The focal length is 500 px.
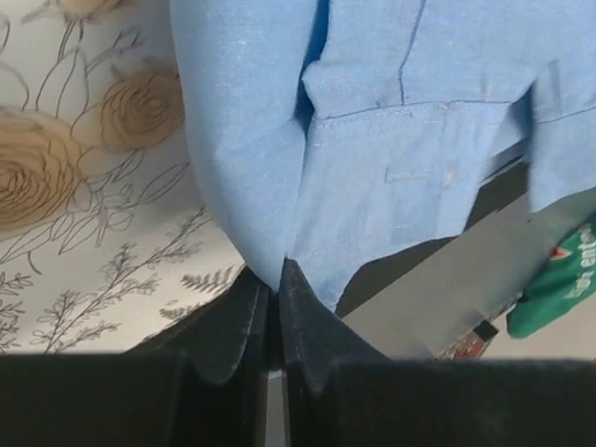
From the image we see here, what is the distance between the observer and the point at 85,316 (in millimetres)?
186

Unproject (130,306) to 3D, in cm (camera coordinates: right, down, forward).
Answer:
(-6.7, 3.3, 19.9)

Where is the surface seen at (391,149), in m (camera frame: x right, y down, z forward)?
(0.030, -0.024, 0.161)

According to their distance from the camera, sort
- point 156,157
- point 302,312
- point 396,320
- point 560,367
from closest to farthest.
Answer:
point 560,367, point 302,312, point 156,157, point 396,320

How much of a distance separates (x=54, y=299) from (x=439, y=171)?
144 mm

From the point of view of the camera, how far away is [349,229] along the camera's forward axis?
0.558ft

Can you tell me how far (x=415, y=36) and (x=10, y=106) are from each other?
11.3 centimetres

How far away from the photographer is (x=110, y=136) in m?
0.140

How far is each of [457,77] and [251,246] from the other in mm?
93

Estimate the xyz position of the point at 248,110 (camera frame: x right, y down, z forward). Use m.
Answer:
(-0.011, -0.026, 0.115)

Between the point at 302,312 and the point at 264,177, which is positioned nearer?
the point at 302,312

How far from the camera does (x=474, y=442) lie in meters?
0.030

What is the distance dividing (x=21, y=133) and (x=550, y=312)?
2.818ft

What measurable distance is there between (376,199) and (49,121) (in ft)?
0.338

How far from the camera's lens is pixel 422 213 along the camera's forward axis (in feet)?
0.627

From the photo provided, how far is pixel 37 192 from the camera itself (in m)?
0.137

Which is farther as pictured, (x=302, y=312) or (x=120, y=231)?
(x=120, y=231)

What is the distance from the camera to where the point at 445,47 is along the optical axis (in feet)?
0.516

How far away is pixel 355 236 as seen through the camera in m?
0.174

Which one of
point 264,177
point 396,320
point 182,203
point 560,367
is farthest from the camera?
point 396,320

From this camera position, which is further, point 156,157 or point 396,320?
point 396,320

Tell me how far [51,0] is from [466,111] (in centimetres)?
13.4

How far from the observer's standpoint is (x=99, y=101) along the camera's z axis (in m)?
0.130
